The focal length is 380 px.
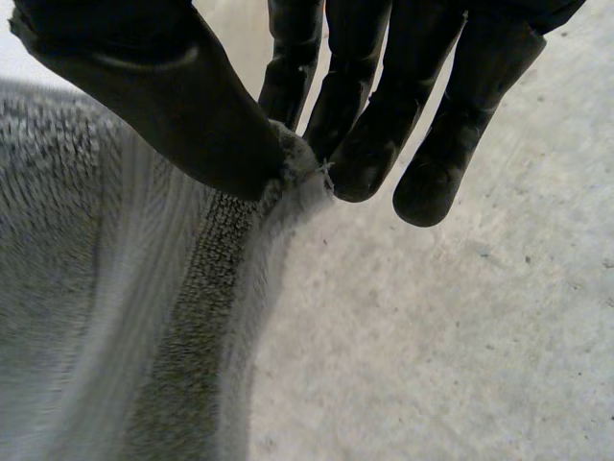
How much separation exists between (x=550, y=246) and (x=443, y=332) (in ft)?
0.708

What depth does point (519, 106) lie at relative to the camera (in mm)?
640

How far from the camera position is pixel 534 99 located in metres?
0.635

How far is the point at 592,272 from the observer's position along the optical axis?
22.44 inches

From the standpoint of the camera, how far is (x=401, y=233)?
662 millimetres

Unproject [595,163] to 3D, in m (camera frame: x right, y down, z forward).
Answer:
(0.462, -0.101, 0.592)

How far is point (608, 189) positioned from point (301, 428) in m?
0.635

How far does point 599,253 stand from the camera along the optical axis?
1.875ft

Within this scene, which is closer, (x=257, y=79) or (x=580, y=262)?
(x=580, y=262)

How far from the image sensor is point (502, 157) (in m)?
0.635

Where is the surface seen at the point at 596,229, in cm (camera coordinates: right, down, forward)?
(45.2, 0.3, 57.7)

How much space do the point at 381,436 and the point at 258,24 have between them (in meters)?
0.845

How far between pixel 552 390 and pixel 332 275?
0.378 metres

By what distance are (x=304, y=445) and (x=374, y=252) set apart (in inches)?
14.08

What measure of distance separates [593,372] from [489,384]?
14.3 cm

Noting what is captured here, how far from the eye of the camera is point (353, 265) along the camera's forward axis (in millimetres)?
678

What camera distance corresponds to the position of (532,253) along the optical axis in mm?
597

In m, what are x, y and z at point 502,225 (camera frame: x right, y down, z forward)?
(0.326, -0.003, 0.617)

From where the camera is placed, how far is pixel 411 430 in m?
0.608

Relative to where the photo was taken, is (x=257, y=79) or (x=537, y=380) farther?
(x=257, y=79)
